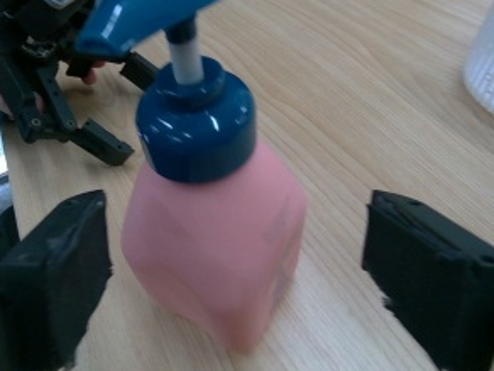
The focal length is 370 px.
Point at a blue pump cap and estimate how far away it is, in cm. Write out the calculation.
Pixel: (195, 117)
Edges: (140, 132), (255, 110)
Span in the image = sqrt((255 - 140)^2 + (132 - 110)^2) = 117 px
Real span ≈ 3.5 cm
Depth = focal length * real span / span in the image = 370 * 3.5 / 117 = 11.1 cm
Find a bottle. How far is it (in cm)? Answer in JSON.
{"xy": [214, 229], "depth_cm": 12.3}
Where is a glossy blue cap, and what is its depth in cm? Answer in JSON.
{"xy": [134, 12], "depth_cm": 6.9}
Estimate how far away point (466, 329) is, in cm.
6.8
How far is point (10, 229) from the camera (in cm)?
32.6
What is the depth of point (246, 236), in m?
0.126
